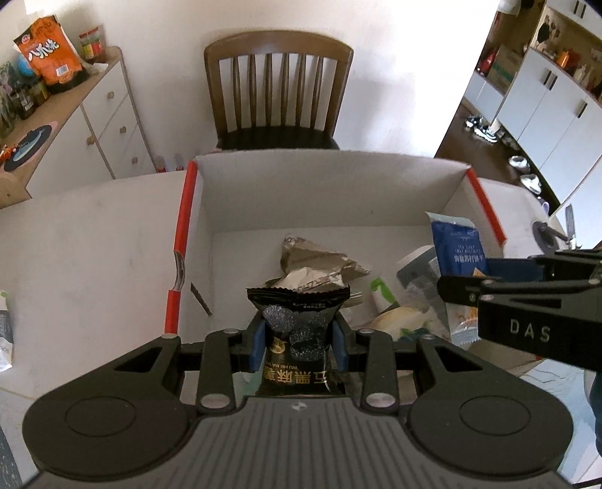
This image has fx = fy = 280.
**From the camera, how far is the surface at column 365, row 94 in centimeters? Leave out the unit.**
83.3

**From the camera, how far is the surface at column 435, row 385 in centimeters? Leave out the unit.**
6.2

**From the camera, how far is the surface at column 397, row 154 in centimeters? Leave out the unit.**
22.9

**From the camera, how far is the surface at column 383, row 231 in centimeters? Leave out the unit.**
31.6

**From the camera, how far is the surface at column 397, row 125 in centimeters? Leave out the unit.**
96.3

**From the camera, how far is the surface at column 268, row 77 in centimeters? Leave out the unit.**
70.4

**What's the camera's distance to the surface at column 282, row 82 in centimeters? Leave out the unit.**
72.3

